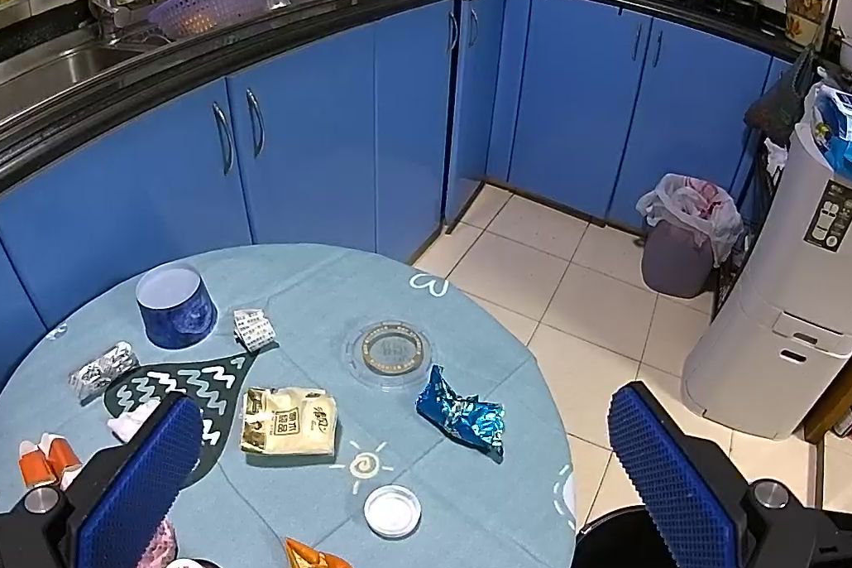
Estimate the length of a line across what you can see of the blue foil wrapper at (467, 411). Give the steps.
Real size: about 4.1 cm
Edges: (450, 438), (477, 396)
Size in pixels = sqrt((477 - 450)^2 + (438 - 396)^2) = 50 px
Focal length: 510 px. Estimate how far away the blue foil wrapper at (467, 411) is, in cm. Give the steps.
Depth = focal length * real size / size in pixels = 510 * 4.1 / 50 = 41.8 cm
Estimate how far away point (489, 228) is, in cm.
165.2
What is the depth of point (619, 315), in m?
1.344
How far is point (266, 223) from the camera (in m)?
0.845
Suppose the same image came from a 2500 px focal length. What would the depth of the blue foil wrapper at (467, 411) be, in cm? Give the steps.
Depth = focal length * real size / size in pixels = 2500 * 4.1 / 50 = 205.0 cm
